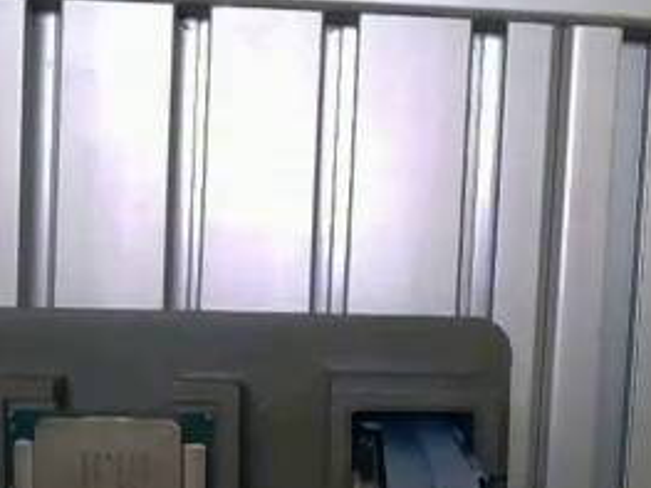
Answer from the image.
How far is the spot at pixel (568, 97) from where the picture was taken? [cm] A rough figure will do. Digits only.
26

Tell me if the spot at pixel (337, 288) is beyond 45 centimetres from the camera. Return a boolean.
false

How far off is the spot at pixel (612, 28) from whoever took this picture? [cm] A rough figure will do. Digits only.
26

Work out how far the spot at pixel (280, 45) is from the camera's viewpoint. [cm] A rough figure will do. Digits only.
26

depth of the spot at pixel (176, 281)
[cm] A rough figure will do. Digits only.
26

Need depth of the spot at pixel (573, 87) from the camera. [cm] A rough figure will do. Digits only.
26

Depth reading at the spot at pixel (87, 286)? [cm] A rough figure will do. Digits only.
26

